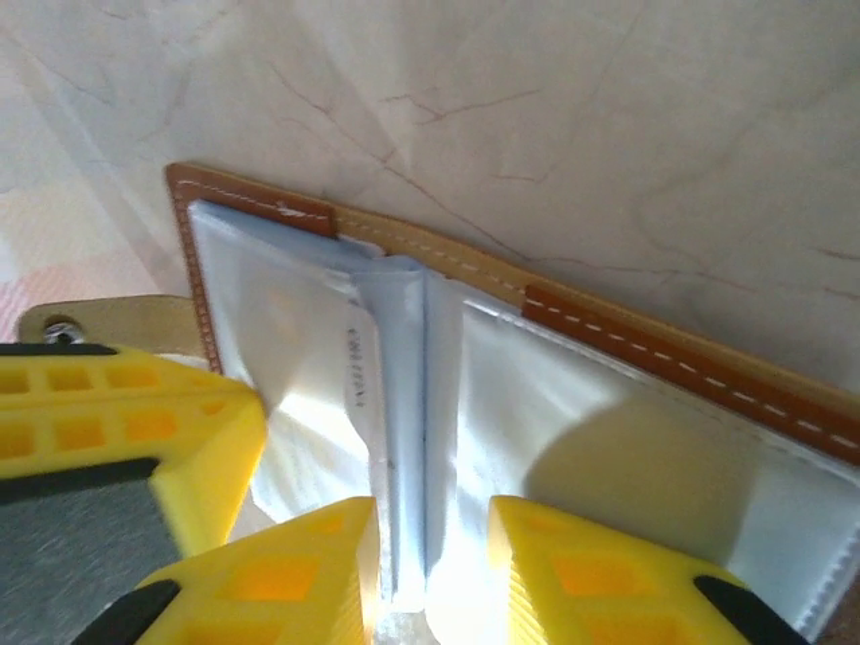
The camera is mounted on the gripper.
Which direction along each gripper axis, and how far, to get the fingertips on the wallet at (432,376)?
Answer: left 0 millimetres, then up 24 millimetres, then forward 9 millimetres
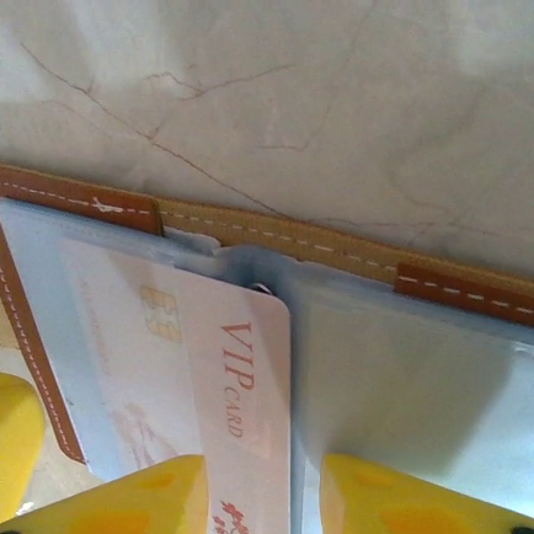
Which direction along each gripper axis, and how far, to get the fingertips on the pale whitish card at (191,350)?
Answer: left 14 millimetres, then up 21 millimetres, then forward 13 millimetres
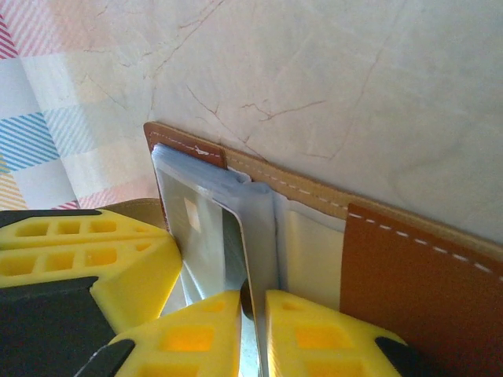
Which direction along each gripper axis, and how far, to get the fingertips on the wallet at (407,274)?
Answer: right 28 millimetres, then up 33 millimetres, then back 23 millimetres
